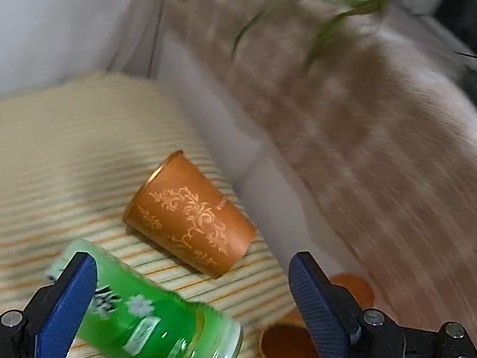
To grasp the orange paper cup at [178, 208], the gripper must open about 0.056 metres.
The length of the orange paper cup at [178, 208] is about 0.085 metres.
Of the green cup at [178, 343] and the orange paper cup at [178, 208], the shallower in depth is the green cup.
